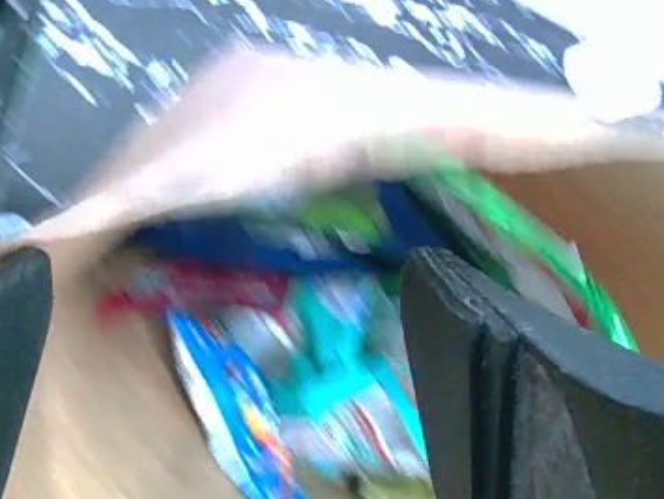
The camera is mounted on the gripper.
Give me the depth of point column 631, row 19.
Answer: approximately 78.9 cm
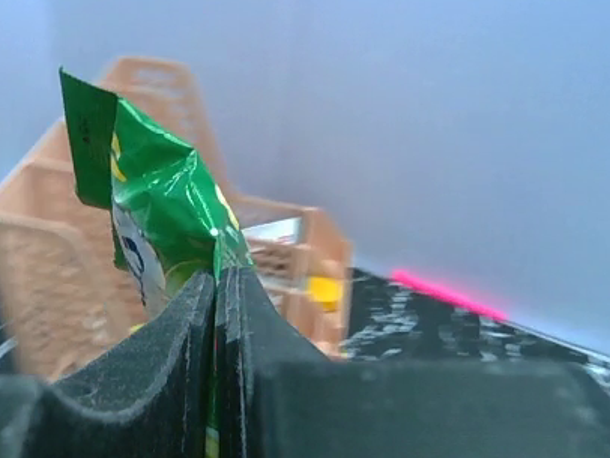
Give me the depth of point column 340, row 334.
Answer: approximately 70.5 cm
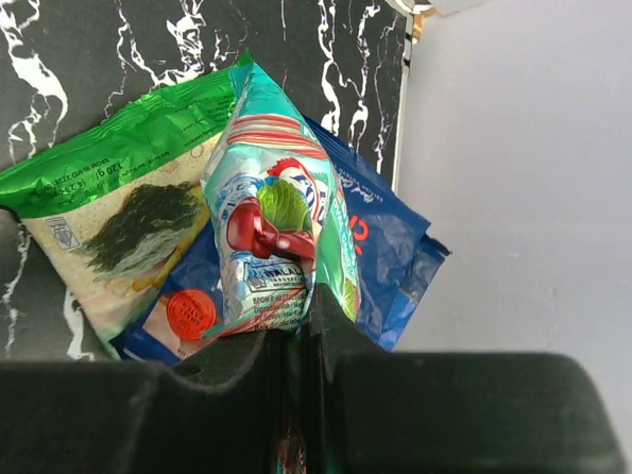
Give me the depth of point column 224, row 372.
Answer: approximately 6.9 cm
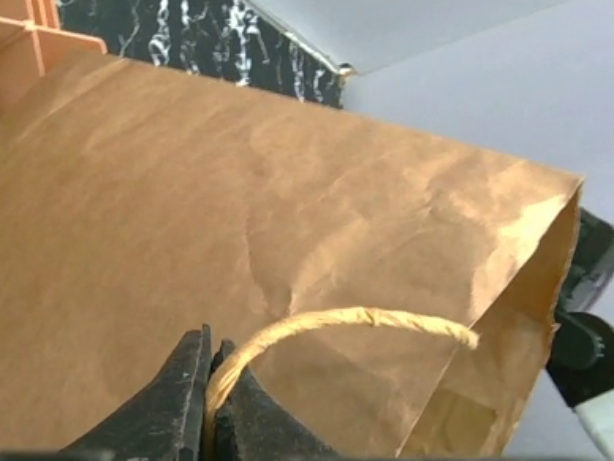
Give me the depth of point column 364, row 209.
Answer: approximately 21.7 cm
